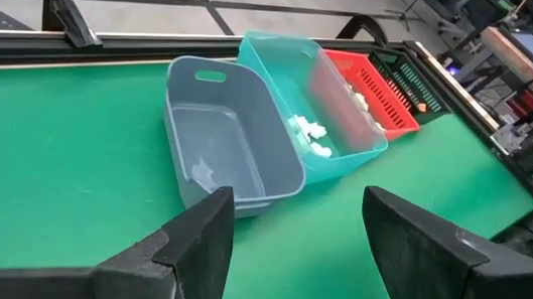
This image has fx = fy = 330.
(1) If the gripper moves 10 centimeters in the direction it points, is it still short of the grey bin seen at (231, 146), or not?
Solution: yes
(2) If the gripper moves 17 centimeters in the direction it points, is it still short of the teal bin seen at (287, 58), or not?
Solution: yes
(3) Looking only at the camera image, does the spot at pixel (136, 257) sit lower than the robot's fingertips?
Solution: Yes.
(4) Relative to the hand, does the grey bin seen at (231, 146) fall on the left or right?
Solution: The answer is left.
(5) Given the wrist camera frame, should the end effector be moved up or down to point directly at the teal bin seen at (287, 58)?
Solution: It's up.
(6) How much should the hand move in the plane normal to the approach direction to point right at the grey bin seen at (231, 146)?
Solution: You'd move 5.1 centimeters to the left and 6.3 centimeters down.
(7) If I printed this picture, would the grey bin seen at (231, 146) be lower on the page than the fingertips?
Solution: No.
